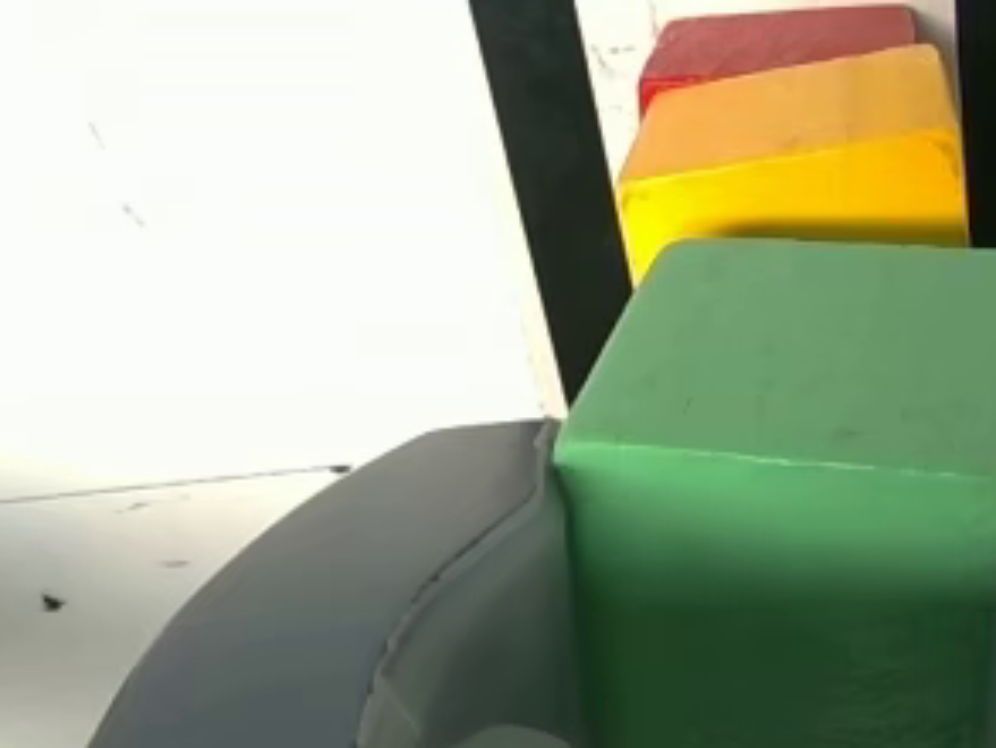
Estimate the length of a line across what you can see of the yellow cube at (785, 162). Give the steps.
Physical size ≈ 4.0 cm
Edges: (620, 181), (961, 142)
Size in pixels = √((961 - 620)² + (181 - 142)²) = 343 px
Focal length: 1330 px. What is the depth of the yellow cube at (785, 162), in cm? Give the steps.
Depth = focal length × physical size / size in pixels = 1330 × 4.0 / 343 = 15.5 cm
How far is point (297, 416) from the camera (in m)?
0.28
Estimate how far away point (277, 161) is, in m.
0.25
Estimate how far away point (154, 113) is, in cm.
24.8
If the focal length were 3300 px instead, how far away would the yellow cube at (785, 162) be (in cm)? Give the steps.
Depth = focal length × physical size / size in pixels = 3300 × 4.0 / 343 = 38.5 cm
